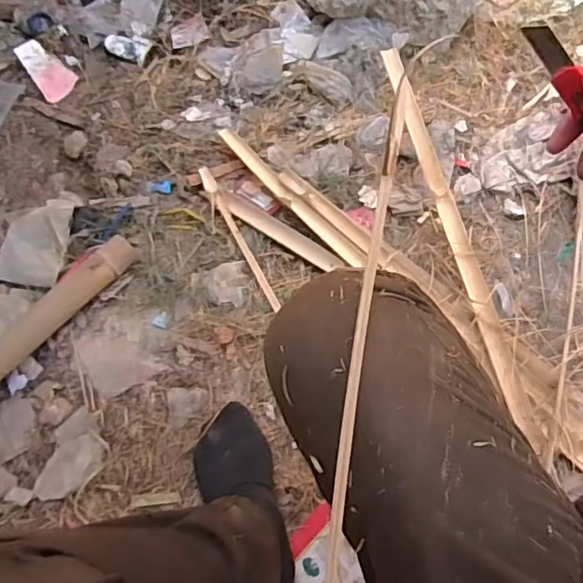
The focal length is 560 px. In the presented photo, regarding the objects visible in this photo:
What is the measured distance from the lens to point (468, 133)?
0.96 metres

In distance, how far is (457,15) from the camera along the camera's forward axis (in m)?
0.99

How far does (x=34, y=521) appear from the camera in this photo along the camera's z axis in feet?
2.71

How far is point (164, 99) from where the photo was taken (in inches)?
43.46

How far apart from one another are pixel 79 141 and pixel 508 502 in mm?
990

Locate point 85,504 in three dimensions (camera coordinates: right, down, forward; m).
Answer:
(-0.256, 0.276, 0.816)

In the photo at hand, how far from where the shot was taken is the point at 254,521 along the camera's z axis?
65.2 centimetres

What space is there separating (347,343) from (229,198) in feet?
2.12

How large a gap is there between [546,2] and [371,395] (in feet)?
3.35

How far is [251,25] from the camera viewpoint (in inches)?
43.87

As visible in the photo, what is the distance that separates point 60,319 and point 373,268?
26.96 inches

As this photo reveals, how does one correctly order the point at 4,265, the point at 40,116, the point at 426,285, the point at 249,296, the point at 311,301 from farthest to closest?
the point at 40,116 → the point at 4,265 → the point at 249,296 → the point at 426,285 → the point at 311,301

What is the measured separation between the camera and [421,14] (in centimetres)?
97.2

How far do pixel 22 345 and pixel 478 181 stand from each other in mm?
756

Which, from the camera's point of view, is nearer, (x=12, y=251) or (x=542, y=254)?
(x=542, y=254)

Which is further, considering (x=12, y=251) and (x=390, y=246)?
(x=12, y=251)

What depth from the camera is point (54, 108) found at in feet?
3.69

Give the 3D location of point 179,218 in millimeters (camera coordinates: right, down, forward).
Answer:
(-171, -124, 975)

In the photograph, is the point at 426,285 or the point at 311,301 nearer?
the point at 311,301

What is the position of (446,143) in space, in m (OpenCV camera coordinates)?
(0.274, -0.258, 0.936)

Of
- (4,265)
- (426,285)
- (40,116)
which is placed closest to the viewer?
(426,285)

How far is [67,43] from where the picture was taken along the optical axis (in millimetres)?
1185

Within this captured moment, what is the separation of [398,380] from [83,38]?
1.10 m
